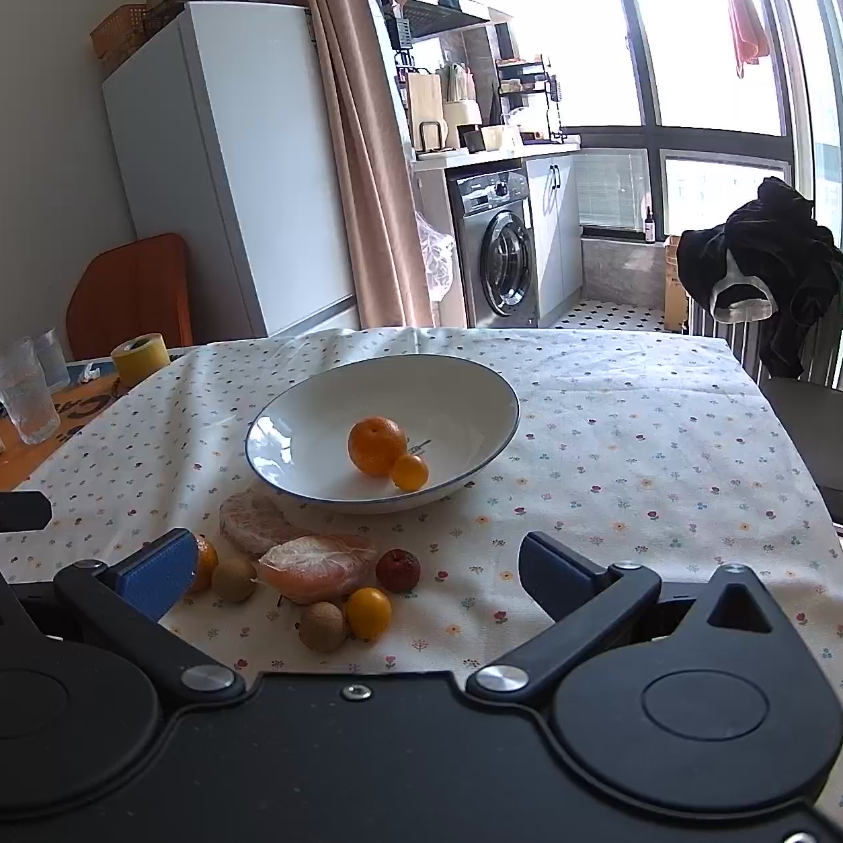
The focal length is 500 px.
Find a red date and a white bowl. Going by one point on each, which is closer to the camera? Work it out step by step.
Red date: pixel (397, 569), depth ≈ 26.8 cm
White bowl: pixel (315, 392), depth ≈ 44.5 cm
Comparison: 26.8 < 44.5
Closer to the camera: red date
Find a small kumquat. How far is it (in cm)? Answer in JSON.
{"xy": [409, 471], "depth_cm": 33.1}
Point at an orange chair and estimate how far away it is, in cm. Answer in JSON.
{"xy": [134, 298], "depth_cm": 122.0}
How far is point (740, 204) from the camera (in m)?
1.868
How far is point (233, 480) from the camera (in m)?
0.401
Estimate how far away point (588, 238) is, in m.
2.487
